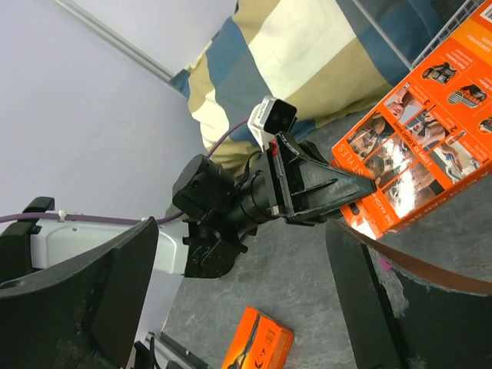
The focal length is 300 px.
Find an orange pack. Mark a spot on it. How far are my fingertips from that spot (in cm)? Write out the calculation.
Where the fingertips would meet: at (240, 227), depth ≈ 14.9 cm
Orange pack: at (423, 142), depth ≈ 23.5 cm
Forward = object depth − fingertip depth = 23.5 − 14.9 = 8.6 cm
Right of the fingertips ≈ 14.3 cm
Down from the fingertips ≈ -5.4 cm
Distance = √(forward² + right² + down²) = √(8.6² + 14.3² + (-5.4)²) = 17.5 cm
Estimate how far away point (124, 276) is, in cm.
10.9
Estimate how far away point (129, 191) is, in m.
0.87
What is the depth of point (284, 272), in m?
0.50
